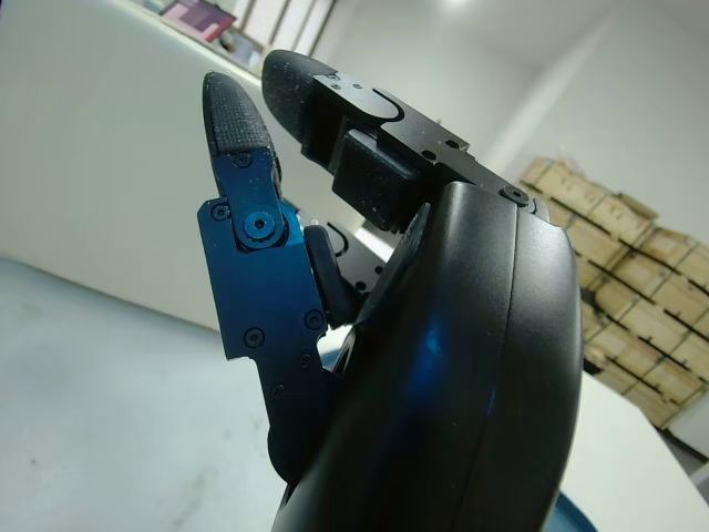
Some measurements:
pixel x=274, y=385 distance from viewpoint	7 cm
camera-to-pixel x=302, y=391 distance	7 cm
